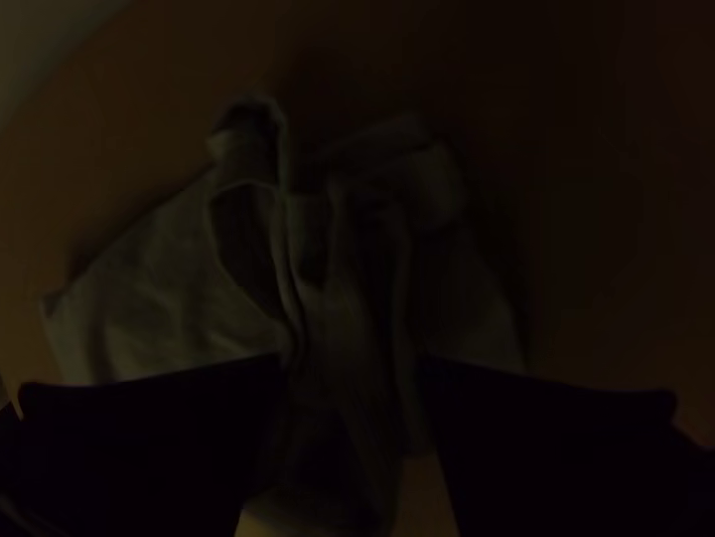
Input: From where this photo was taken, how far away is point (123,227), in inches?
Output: about 8.2 inches
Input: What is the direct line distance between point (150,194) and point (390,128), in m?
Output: about 0.167 meters
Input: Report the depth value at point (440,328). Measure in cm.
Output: about 16.4 centimeters
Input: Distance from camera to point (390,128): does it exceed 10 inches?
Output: no
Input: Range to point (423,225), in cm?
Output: about 16.1 centimeters
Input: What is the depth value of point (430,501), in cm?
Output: about 20.7 centimeters
